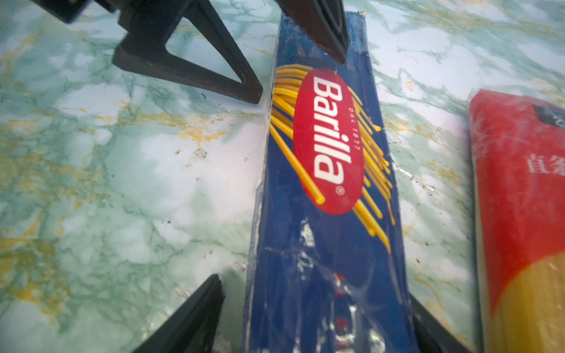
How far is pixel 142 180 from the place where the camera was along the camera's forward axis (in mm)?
124

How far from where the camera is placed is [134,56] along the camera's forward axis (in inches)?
3.78

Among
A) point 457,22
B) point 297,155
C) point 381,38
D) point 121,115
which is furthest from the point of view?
point 457,22

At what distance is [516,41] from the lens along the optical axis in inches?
8.61

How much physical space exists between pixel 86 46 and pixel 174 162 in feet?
0.516

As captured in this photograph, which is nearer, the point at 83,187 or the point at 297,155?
the point at 297,155

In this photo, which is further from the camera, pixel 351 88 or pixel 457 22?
pixel 457 22

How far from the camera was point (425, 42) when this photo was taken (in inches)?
8.21

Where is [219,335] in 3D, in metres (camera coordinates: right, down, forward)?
(-0.037, 0.071, 0.091)

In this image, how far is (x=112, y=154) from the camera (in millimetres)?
131

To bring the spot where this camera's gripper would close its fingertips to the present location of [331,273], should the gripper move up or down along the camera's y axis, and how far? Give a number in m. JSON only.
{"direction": "up", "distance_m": 0.020}

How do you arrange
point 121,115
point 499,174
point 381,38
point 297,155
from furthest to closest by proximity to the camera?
point 381,38, point 121,115, point 499,174, point 297,155

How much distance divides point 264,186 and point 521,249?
0.120 metres

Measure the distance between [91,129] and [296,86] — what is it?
5.91 inches

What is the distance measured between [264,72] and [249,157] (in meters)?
0.084

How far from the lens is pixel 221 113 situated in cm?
15.2

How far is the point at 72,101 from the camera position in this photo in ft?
0.492

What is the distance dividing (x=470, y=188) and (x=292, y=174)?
0.418ft

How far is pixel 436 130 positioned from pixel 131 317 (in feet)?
0.711

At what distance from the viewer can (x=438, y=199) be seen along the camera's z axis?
5.02 inches

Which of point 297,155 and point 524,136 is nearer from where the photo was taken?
point 297,155

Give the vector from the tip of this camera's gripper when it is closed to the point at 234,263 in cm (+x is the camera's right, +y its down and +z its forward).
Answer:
(-3.3, -0.4, 1.1)

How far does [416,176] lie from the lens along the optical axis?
0.134m

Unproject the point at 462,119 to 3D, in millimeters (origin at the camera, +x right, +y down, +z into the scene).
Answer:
(133, -40, 160)

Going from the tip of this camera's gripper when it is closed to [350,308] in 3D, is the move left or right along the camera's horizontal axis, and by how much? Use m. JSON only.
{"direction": "right", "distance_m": 0.016}

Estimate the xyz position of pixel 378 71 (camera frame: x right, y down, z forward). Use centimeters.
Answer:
(7.3, -8.7, 18.3)

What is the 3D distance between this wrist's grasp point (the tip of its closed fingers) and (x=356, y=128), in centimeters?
7.7
